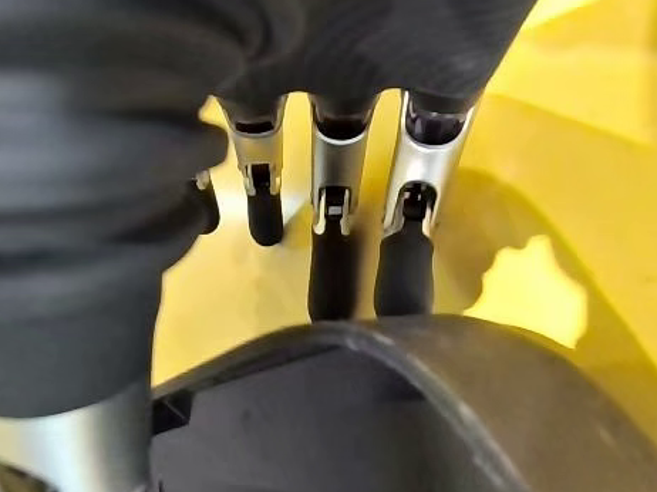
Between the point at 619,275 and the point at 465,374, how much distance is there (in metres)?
0.07

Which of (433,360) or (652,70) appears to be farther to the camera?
(652,70)

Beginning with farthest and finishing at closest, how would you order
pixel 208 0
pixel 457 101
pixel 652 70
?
pixel 652 70
pixel 457 101
pixel 208 0

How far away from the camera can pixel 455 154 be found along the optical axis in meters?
0.13

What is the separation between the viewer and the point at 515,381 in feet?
0.32

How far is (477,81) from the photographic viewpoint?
3.85 inches

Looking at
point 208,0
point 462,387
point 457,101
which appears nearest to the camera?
point 208,0

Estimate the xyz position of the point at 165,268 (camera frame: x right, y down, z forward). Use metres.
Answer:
(-0.022, 0.003, 0.060)

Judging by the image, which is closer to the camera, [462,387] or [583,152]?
[462,387]

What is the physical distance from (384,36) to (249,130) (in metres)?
0.06

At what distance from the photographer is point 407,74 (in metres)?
0.09

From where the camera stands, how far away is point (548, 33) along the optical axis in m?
0.15

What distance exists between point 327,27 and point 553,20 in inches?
4.16

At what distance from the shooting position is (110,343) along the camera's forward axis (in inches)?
2.26

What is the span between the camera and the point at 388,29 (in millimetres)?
79

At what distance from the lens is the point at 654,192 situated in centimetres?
13.0

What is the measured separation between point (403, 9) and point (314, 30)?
0.01 metres

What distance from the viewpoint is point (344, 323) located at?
108mm

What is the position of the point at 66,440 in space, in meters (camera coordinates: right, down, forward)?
(-0.038, 0.028, 0.061)

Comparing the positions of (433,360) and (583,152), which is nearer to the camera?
(433,360)

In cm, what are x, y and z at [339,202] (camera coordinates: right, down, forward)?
(0.4, -1.5, 16.0)

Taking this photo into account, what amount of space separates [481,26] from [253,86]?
0.04 meters

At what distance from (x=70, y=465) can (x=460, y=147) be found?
116 mm
